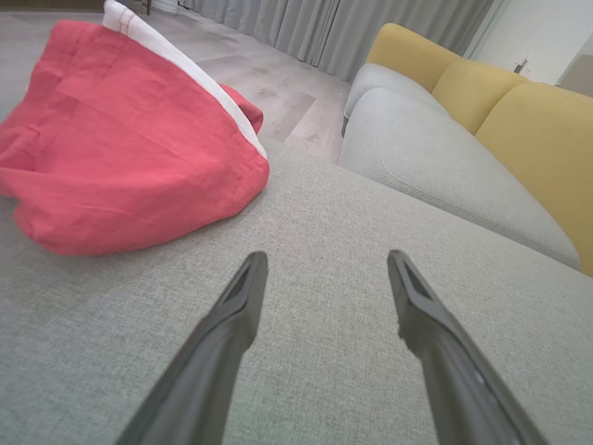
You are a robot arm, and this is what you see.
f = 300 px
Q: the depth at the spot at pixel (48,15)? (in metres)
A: approximately 1.685 m
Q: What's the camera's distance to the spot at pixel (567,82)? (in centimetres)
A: approximately 138.9 cm
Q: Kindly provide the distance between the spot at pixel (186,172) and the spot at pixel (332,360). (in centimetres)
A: approximately 14.8 cm
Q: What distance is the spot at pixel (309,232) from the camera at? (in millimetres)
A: approximately 259 mm
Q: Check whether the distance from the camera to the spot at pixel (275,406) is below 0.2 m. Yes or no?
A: yes
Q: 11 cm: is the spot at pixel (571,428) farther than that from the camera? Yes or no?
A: yes
